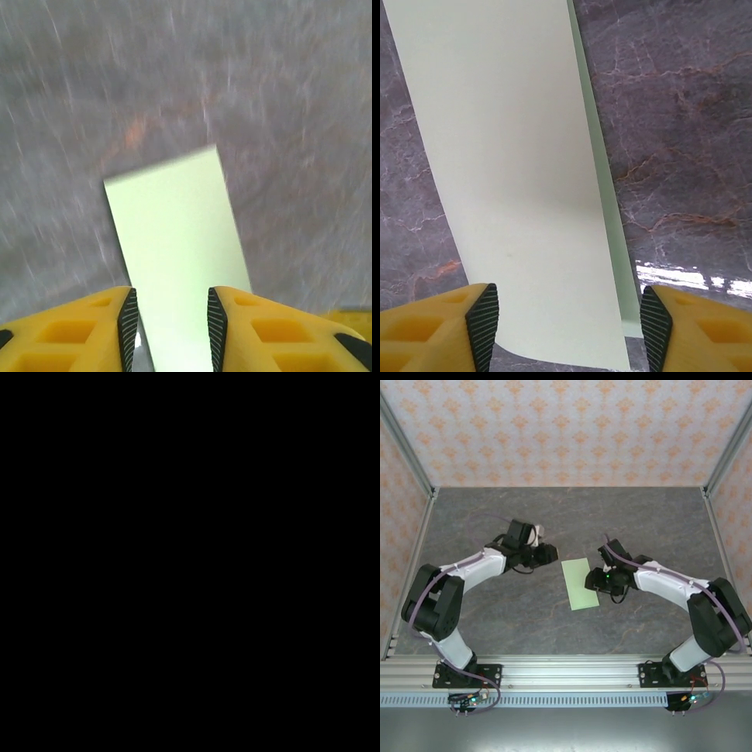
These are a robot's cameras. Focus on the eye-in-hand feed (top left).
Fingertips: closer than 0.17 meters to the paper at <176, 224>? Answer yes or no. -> Yes
